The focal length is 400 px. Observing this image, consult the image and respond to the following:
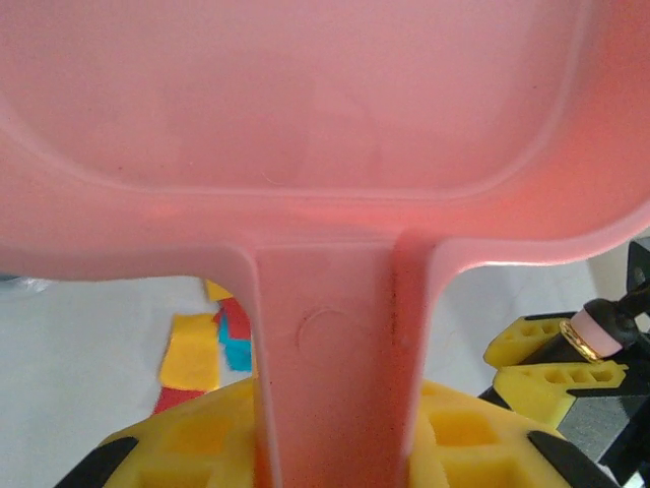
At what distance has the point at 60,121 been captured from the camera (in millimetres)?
78

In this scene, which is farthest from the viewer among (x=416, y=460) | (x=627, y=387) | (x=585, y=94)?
(x=627, y=387)

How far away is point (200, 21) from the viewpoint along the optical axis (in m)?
0.077

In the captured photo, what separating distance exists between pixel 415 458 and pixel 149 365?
12.51 inches

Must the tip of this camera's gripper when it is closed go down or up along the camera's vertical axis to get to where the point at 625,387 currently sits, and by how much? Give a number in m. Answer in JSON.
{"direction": "down", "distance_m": 0.039}

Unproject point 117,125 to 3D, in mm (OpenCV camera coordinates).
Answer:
(-42, -24, 79)

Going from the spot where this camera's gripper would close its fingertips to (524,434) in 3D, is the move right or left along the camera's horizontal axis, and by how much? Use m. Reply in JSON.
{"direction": "right", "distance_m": 0.031}

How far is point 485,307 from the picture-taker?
1.860 ft

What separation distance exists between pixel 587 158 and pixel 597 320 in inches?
7.01

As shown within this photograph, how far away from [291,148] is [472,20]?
0.154 ft

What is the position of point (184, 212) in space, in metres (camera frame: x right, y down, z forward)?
(-0.025, -0.005, 0.070)

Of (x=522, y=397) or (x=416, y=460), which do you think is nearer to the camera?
(x=416, y=460)

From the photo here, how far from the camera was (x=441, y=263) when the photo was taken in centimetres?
5.8

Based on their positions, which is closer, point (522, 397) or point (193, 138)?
point (193, 138)

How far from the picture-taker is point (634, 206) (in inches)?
2.58

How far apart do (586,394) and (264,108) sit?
0.714 ft

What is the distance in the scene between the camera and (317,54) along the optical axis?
0.082 meters

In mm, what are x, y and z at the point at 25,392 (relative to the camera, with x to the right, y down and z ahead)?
(-214, 107, 282)

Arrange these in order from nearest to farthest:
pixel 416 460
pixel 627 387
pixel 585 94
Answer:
pixel 416 460 < pixel 585 94 < pixel 627 387

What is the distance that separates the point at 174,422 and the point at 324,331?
0.034 meters

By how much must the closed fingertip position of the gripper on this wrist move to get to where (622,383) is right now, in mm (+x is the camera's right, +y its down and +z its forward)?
(152, 38, 111)

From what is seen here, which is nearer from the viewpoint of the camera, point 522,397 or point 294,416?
point 294,416

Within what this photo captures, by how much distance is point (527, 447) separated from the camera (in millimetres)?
61

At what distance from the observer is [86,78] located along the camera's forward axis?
77mm

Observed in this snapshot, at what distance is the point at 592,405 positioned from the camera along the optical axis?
0.667 feet

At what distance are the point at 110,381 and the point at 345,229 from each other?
1.043ft

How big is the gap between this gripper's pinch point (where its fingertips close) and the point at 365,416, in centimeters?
3.0
